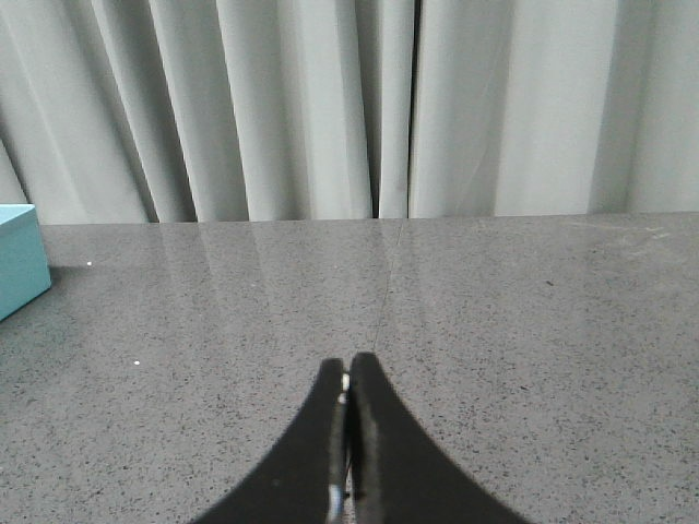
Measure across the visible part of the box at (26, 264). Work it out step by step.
Real size ≈ 11.4 cm
Opposite edges: (26, 204), (26, 305)
Apparent size = 305 - 204 = 101 px
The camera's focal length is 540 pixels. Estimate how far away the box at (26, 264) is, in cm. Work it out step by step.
Depth = focal length * real size / apparent size = 540 * 11.4 / 101 = 61.0 cm
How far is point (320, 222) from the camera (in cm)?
77.2
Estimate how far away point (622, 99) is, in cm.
66.2
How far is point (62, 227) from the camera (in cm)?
85.1
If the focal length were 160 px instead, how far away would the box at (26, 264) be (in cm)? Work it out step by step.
Depth = focal length * real size / apparent size = 160 * 11.4 / 101 = 18.1 cm
